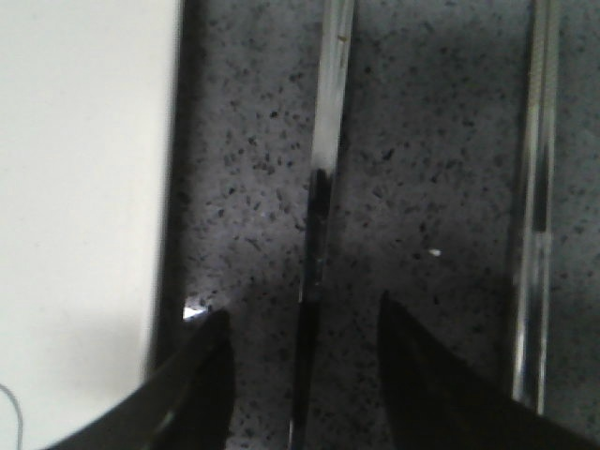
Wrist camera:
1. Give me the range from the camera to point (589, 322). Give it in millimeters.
132 mm.
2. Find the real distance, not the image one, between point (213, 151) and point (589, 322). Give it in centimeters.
11.8 cm.
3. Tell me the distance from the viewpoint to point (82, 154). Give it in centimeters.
13.4 cm.
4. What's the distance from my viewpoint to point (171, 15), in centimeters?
12.4 cm.
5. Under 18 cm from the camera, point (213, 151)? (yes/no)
Yes.
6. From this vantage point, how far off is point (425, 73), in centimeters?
13.4 cm.
